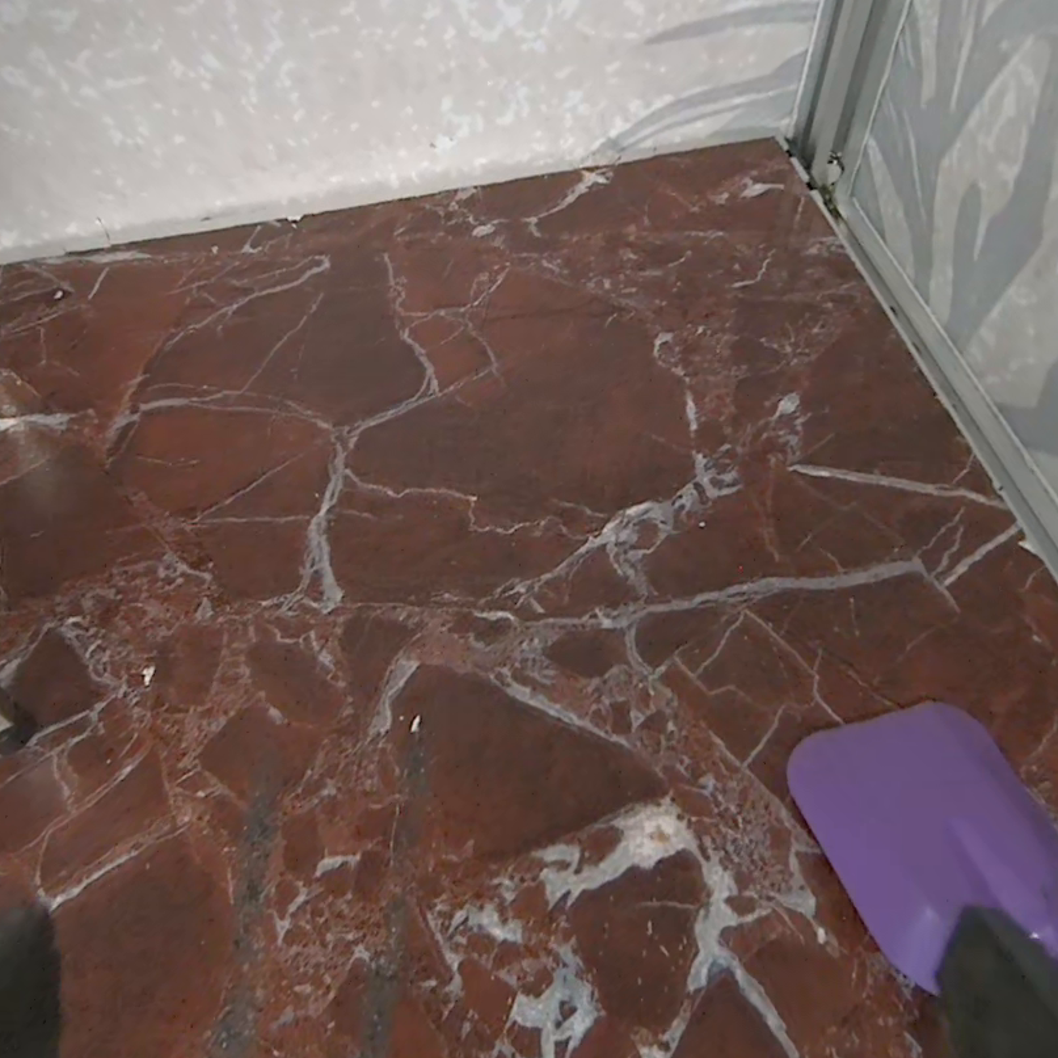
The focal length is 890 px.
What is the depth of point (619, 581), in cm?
34.5
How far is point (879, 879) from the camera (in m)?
0.27
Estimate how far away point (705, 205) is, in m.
0.47
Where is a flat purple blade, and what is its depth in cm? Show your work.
Pixel: (940, 846)
Opposite edges: (861, 918), (1041, 805)
Apparent size = sqrt((1041 - 861)^2 + (918 - 805)^2) = 213 px
Physical size ≈ 6.6 cm
Distance from the camera = focal length * physical size / apparent size = 890 * 6.6 / 213 = 27.6 cm
